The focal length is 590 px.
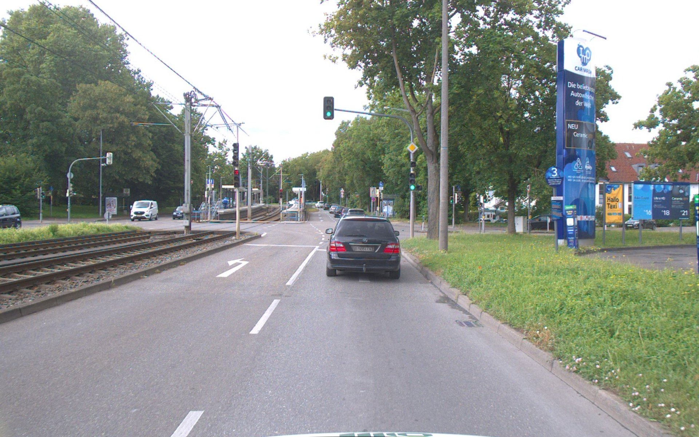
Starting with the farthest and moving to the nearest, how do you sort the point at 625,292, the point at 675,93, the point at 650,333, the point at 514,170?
the point at 675,93 → the point at 514,170 → the point at 625,292 → the point at 650,333

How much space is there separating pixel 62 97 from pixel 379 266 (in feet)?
258

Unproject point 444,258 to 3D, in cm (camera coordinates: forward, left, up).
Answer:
(1597, -243, -112)

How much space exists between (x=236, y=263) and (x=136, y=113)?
65438mm

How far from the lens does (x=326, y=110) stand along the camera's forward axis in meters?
27.8

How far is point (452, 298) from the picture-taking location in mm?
11438

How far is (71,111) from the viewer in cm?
7800

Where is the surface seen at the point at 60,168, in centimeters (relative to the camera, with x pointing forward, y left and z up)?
(6419, 3217, 482)

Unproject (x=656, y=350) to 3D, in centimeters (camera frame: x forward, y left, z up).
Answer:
(533, -274, -118)

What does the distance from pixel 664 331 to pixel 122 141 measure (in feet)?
245

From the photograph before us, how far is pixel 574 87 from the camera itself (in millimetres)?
21866

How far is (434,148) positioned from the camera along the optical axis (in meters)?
25.5

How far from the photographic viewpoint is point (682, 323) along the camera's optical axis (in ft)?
19.8

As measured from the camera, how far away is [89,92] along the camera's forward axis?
73083mm

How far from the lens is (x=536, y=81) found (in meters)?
26.4

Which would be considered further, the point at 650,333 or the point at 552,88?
the point at 552,88

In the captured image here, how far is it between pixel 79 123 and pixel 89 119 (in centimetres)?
217

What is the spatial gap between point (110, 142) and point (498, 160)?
59845 millimetres

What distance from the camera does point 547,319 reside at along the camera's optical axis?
23.3 ft

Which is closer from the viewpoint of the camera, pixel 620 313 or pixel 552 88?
pixel 620 313

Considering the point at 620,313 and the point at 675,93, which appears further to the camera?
the point at 675,93

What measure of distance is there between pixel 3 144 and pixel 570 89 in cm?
6370

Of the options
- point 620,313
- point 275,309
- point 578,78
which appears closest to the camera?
point 620,313
